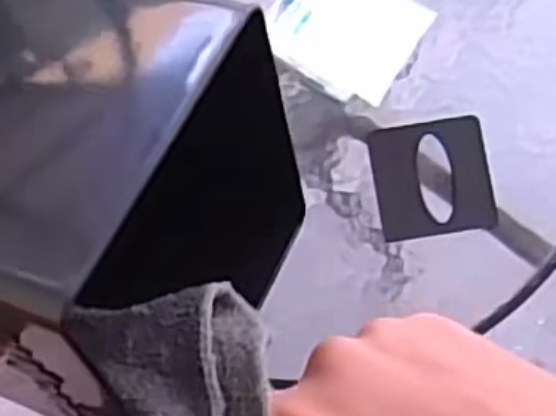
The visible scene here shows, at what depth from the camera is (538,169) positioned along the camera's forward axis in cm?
80.8

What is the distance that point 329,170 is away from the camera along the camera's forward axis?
84.0 centimetres

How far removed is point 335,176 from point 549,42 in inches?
9.05

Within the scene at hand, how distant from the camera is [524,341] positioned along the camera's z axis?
144.9 centimetres

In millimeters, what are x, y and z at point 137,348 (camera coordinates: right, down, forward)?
(-44, 44, 276)

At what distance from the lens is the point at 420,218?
0.78 meters

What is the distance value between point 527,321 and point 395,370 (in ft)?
4.18

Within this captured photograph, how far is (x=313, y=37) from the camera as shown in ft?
2.54

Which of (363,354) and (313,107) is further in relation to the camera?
(313,107)

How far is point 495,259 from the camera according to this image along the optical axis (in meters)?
1.03

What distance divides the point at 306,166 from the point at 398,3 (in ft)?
0.56

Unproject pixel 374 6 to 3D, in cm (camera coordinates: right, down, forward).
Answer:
(8.3, -17.5, 76.8)

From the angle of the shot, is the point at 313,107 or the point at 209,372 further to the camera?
the point at 313,107

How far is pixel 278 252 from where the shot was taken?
0.32 meters

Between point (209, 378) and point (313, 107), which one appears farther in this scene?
point (313, 107)

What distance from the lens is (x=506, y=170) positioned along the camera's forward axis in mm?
815

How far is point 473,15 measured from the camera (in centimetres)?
82.5

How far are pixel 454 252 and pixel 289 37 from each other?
0.40 m

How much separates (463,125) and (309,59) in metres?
0.15

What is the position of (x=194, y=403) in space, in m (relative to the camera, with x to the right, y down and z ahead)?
(-0.025, 0.059, 0.266)

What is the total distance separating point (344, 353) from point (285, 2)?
56.3 centimetres
